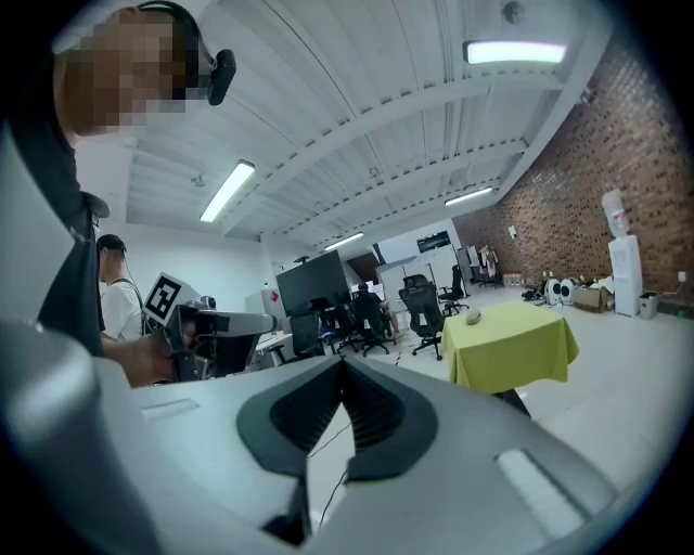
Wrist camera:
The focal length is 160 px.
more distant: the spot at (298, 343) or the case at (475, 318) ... spot at (298, 343)
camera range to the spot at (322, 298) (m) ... 2.170
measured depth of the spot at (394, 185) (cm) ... 270.5
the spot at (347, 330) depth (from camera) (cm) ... 294.3
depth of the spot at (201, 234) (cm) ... 227.0
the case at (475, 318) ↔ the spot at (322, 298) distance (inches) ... 68.5
